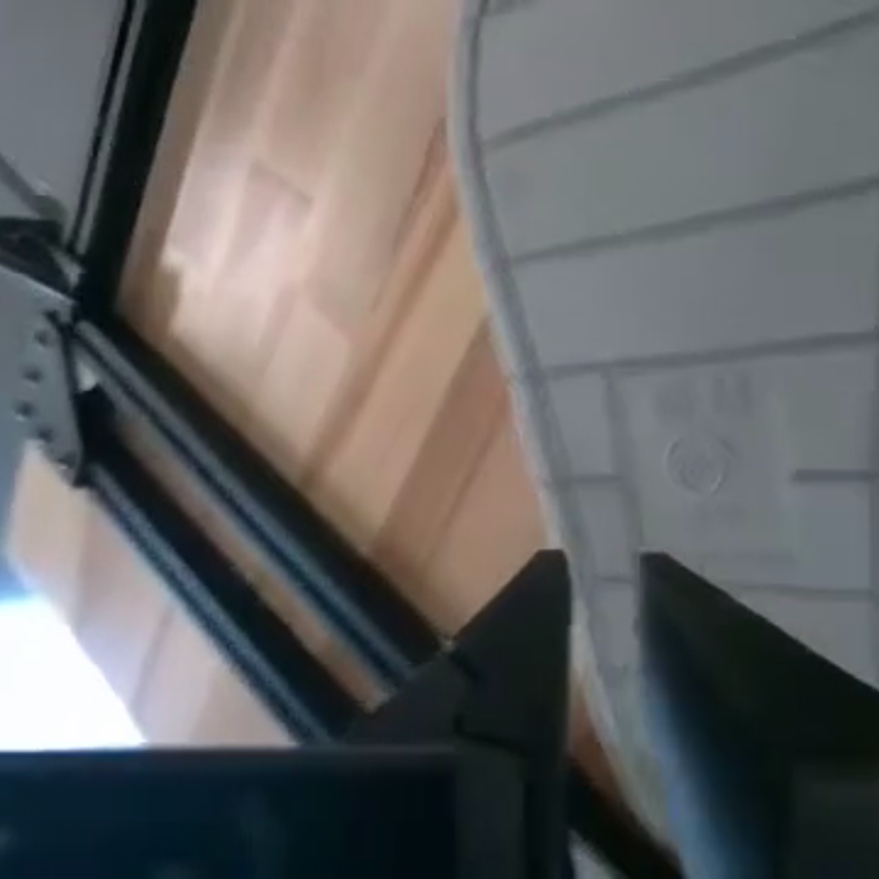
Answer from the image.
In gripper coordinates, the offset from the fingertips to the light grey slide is 22mm to the right, 55mm up and 59mm forward.
